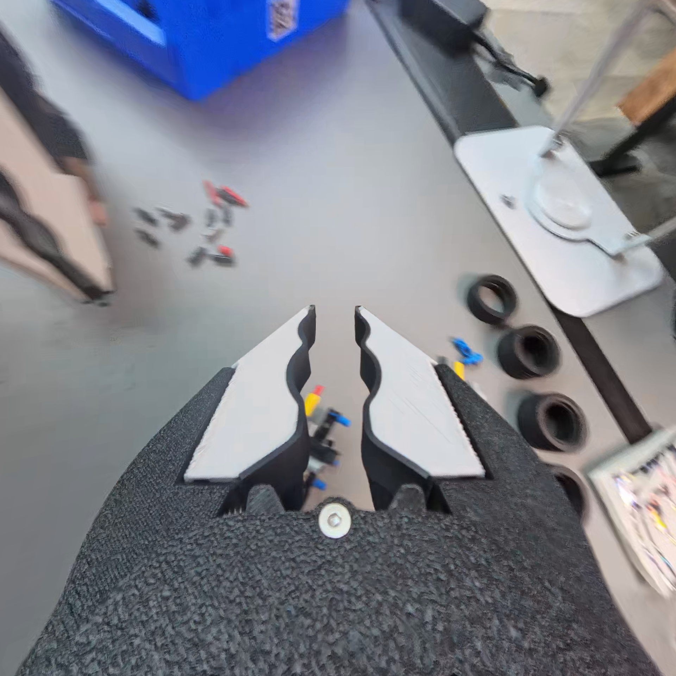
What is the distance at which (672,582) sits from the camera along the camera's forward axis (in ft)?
0.649

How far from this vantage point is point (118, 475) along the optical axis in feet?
0.564

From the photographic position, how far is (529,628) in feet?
0.132

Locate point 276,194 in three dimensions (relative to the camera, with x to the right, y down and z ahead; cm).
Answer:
(-5.6, -13.0, 25.6)

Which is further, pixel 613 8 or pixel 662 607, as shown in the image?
pixel 613 8

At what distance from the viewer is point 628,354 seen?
0.270 m

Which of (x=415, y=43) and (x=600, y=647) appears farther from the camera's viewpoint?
(x=415, y=43)

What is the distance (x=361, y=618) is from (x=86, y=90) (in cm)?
40.5

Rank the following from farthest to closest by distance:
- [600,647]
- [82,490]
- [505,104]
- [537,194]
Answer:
1. [505,104]
2. [537,194]
3. [82,490]
4. [600,647]

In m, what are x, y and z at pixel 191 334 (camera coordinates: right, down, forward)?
(-0.106, -0.002, 0.205)

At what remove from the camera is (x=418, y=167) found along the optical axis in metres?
0.299

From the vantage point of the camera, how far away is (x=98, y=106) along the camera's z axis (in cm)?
24.9

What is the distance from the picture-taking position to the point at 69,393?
0.180 metres

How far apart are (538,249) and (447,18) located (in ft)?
1.083

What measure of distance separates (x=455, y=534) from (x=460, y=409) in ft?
0.117

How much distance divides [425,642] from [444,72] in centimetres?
51.1

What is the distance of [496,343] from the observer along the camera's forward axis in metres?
0.248

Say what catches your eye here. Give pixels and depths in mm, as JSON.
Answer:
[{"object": "booklet", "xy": [640, 512], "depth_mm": 210}, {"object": "blue bin", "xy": [219, 40], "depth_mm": 248}, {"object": "assembly", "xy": [321, 431], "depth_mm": 177}]
